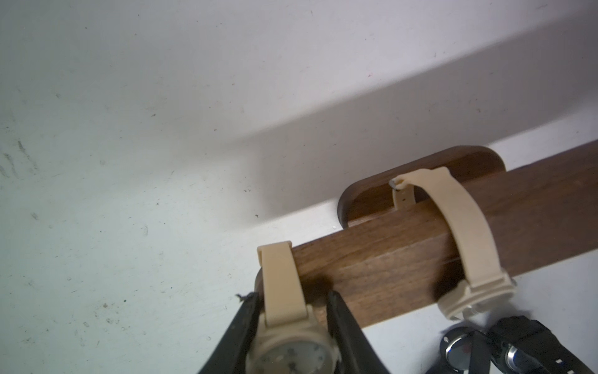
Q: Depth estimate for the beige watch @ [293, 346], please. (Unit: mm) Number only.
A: 67
